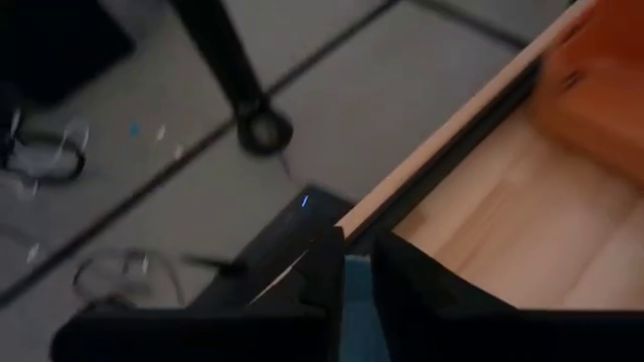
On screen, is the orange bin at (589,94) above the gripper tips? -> Yes.
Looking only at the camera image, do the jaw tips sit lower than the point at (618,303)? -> No.
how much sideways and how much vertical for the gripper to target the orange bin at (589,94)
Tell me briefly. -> Just 25.7cm right and 3.0cm up.
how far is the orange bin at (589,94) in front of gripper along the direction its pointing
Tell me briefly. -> Roughly 24.2cm.
